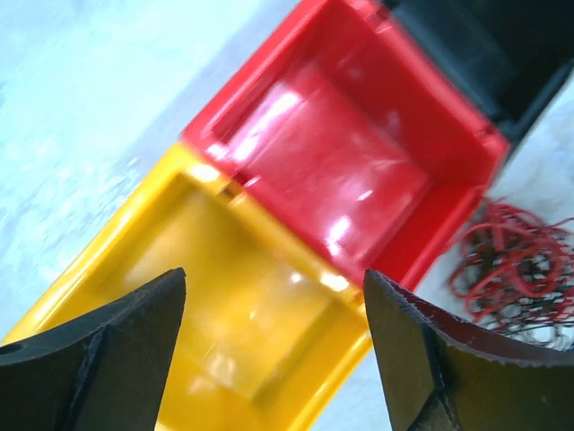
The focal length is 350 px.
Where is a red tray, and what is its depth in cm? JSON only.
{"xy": [337, 126], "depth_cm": 26.0}
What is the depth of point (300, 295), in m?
0.261
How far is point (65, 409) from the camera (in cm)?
6.7
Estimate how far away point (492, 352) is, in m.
0.065
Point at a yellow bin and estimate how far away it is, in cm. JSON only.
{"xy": [273, 336], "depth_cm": 25.7}
